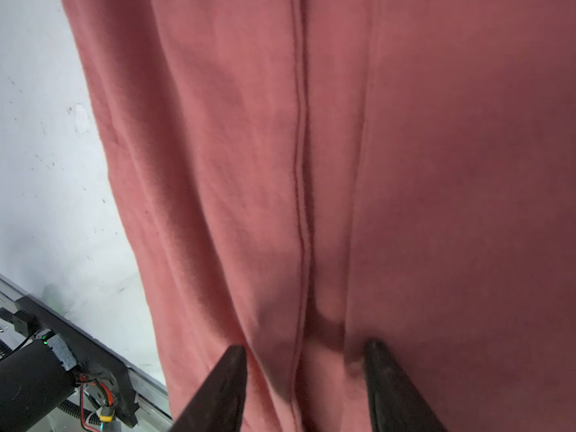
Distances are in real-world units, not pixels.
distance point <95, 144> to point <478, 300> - 180 mm
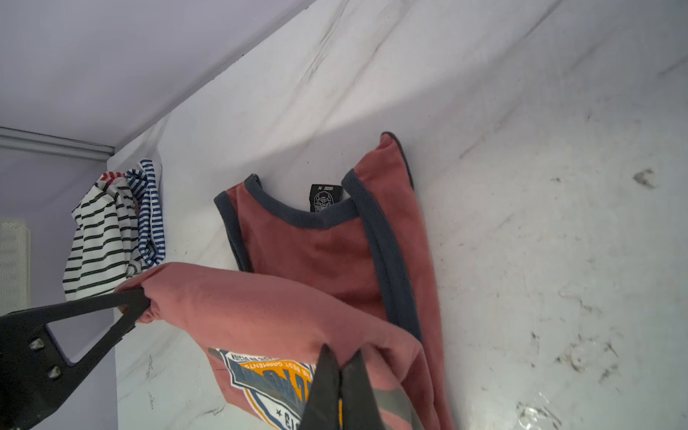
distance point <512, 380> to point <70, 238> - 790 mm
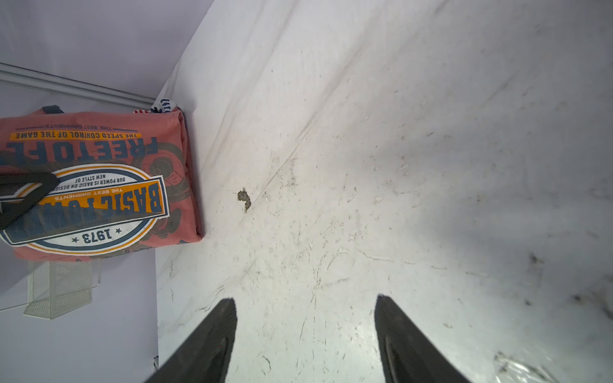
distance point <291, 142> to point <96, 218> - 306 mm
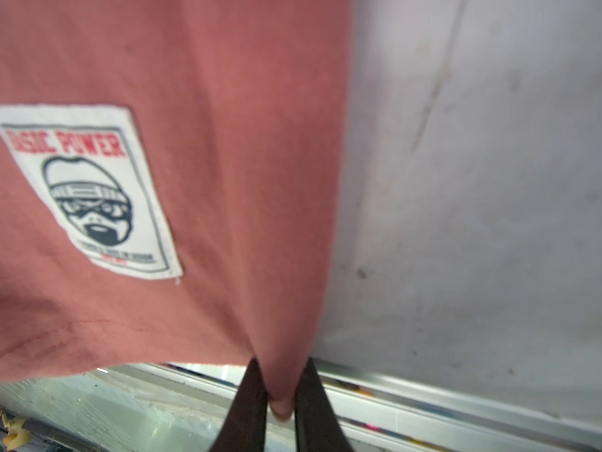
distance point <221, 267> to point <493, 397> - 85 mm
